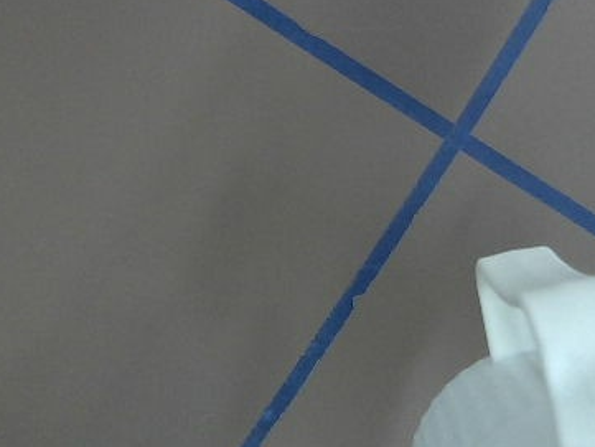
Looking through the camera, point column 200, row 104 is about 40 cm away.
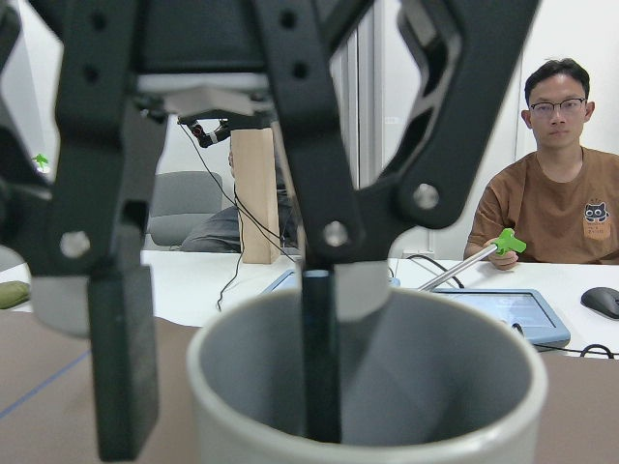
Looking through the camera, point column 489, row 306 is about 92 cm away.
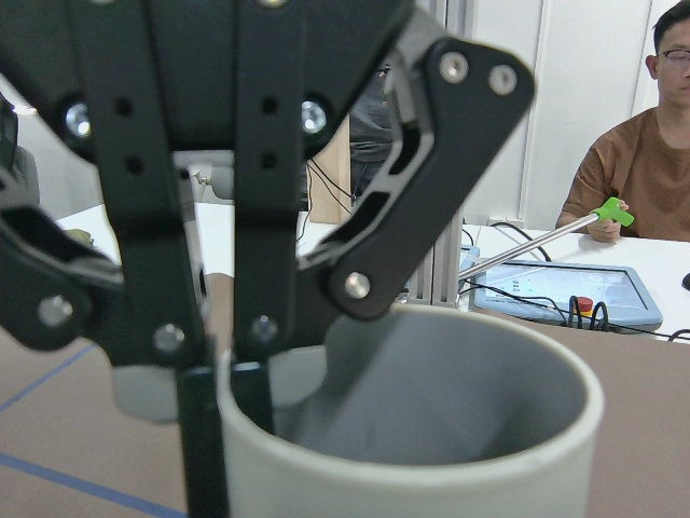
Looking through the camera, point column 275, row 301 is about 9 cm away.
